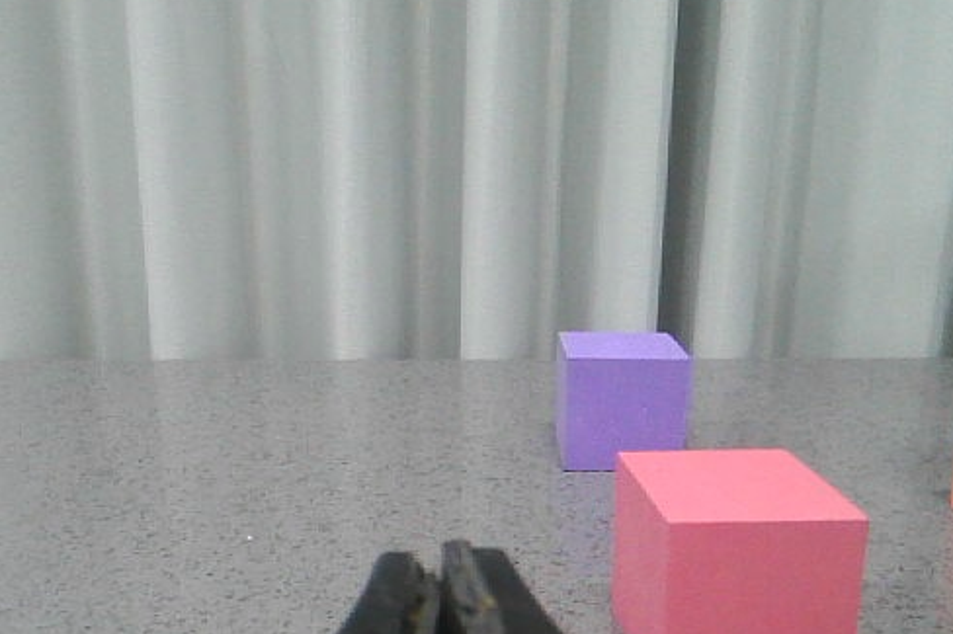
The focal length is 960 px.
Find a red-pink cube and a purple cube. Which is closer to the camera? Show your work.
Red-pink cube: pixel (737, 547), depth ≈ 28.5 cm
Purple cube: pixel (623, 381), depth ≈ 47.6 cm
Depths: 28.5 < 47.6
Closer: red-pink cube
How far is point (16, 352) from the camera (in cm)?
73.4
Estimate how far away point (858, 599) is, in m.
0.292
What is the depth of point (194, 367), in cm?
69.8
